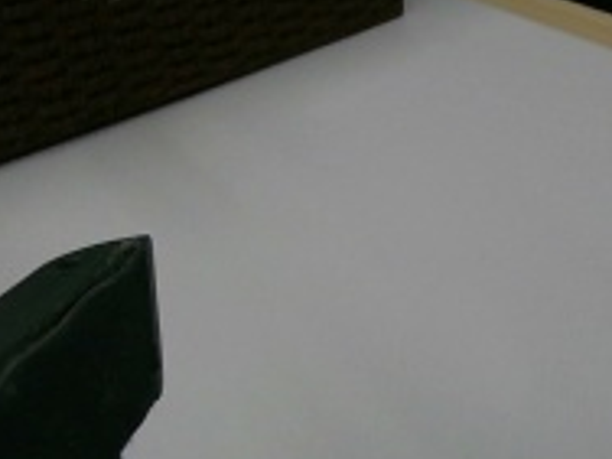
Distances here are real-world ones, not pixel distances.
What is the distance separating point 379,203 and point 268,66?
0.18 metres

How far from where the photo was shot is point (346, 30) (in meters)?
0.53

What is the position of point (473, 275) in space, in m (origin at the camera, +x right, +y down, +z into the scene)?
(0.077, 0.021, 0.317)

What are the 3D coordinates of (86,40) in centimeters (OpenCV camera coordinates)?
(-12.4, -10.9, 42.7)

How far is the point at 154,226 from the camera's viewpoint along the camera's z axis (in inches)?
14.89

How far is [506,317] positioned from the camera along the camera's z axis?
294 mm

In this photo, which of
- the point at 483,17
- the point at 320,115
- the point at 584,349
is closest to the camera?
the point at 584,349

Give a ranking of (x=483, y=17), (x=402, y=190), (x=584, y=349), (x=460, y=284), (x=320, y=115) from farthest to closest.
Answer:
(x=483, y=17) → (x=320, y=115) → (x=402, y=190) → (x=460, y=284) → (x=584, y=349)

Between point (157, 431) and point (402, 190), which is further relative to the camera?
point (402, 190)

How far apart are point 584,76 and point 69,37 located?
1.037ft

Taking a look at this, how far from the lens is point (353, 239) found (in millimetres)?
349

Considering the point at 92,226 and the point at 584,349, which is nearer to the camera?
the point at 584,349

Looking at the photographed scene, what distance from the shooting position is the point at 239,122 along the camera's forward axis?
451mm

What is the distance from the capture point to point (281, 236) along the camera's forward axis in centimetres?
35.8

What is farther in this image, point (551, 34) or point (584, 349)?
point (551, 34)

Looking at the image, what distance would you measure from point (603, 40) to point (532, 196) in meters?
0.25

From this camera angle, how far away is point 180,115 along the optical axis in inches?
18.37

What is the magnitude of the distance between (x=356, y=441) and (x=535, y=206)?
16.0cm

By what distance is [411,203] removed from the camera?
365 mm

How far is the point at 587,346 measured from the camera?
0.28m

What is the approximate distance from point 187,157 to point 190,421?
18.9cm

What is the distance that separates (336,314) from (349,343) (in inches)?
0.73

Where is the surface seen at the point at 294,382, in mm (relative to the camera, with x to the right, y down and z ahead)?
(-3, 60, 285)
